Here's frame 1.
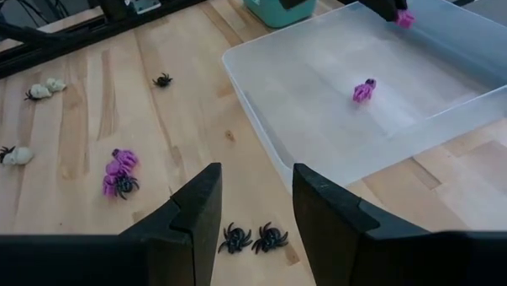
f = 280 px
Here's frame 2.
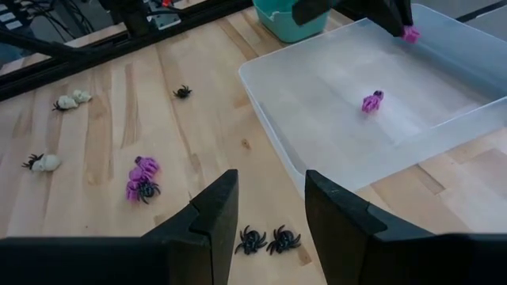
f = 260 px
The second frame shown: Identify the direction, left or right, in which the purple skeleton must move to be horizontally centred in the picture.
left
